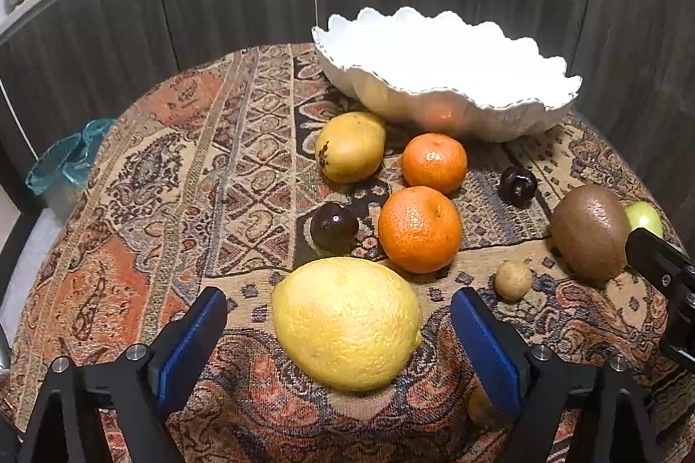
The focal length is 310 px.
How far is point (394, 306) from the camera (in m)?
0.10
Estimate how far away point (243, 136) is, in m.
0.26
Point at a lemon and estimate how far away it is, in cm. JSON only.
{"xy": [346, 318], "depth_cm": 9.9}
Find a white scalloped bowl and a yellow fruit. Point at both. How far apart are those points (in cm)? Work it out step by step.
White scalloped bowl: at (450, 76), depth: about 32.8 cm
Yellow fruit: at (348, 148), depth: about 19.4 cm
Difference in the image plane: about 17.6 cm
Depth difference = 32.8 - 19.4 = 13.4 cm
Distance = sqrt(difference in the image plane^2 + depth difference^2) = sqrt(17.6^2 + 13.4^2) = 22.1 cm
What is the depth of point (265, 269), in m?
0.16
